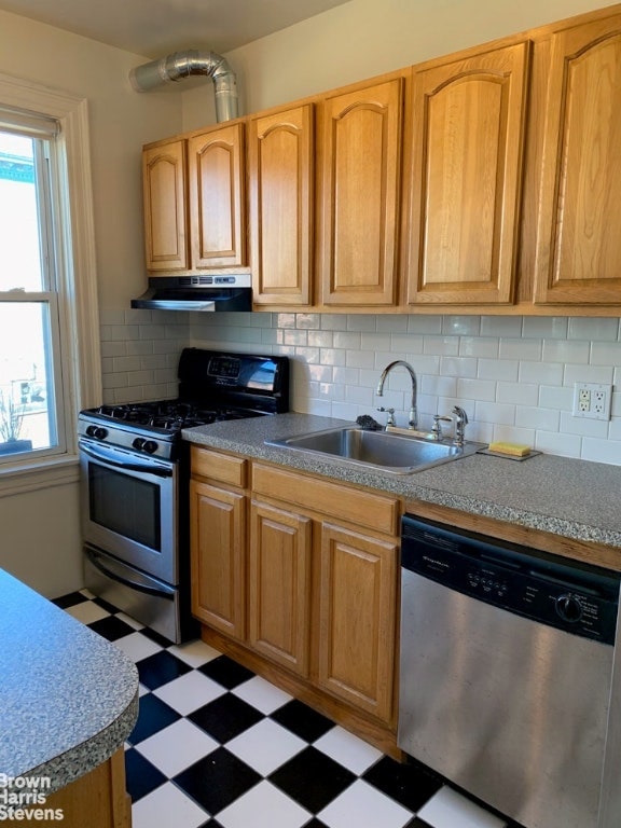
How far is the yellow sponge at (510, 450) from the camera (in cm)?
208.0
